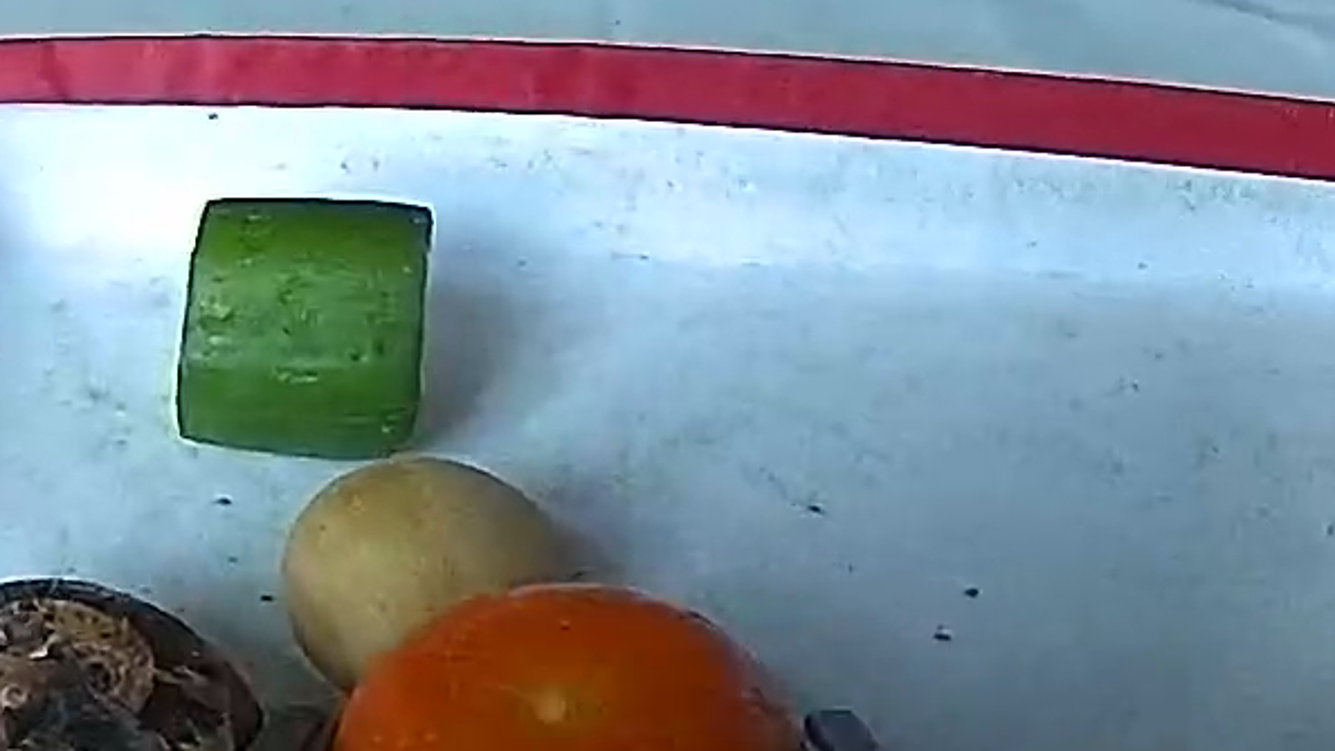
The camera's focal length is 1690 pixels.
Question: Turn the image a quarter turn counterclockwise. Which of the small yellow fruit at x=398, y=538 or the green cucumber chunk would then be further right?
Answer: the small yellow fruit

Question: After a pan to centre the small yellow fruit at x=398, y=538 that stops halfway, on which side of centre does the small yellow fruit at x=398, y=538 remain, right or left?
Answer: left

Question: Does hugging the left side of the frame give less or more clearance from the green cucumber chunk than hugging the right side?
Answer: less

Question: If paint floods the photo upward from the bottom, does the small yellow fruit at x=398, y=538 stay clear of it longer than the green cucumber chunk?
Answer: no

